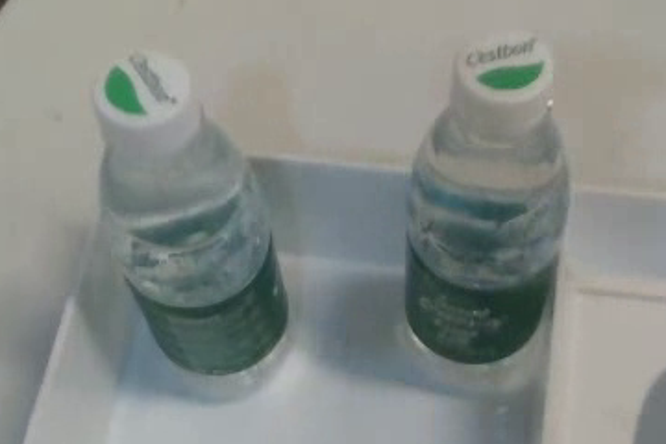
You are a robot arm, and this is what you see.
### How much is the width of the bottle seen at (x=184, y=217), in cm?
About 5.8 centimeters

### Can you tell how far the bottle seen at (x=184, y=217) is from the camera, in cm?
About 38.6 centimeters

